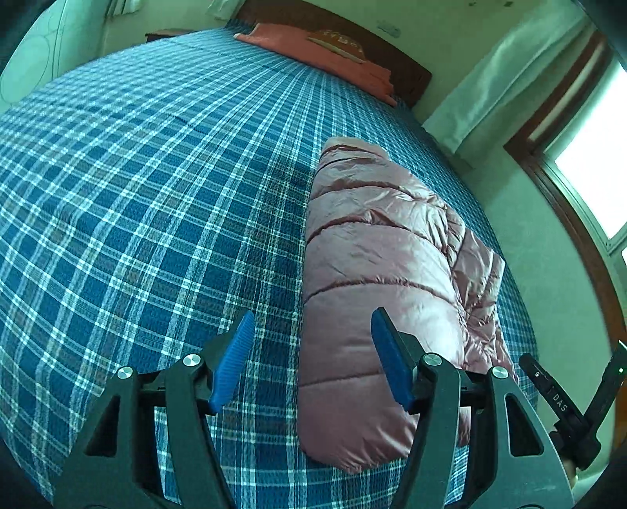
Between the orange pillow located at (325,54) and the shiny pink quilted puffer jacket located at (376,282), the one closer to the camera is the shiny pink quilted puffer jacket.
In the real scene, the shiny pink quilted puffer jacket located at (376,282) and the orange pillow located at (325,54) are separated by 1.412 metres, point to point.
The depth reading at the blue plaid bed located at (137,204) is 0.192 metres.
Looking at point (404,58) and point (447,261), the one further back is point (404,58).
